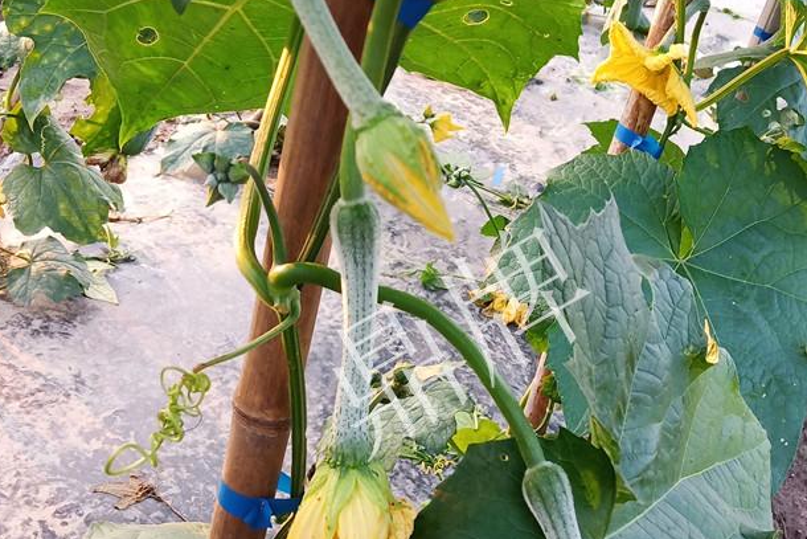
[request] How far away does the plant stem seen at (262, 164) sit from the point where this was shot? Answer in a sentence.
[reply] The range from the camera to the plant stem seen at (262, 164) is 548mm.
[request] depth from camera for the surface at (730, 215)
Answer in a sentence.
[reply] In camera coordinates, the surface at (730, 215) has a depth of 1010mm.
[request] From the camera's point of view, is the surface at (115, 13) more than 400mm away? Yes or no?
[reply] yes
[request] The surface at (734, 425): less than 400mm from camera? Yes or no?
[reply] no
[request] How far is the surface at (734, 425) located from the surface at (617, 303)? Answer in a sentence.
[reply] The distance of the surface at (734, 425) from the surface at (617, 303) is about 142mm.
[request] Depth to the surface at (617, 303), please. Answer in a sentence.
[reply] The camera's distance to the surface at (617, 303) comes out to 610mm.
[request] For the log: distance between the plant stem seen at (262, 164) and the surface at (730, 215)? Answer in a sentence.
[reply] The distance of the plant stem seen at (262, 164) from the surface at (730, 215) is about 533mm.
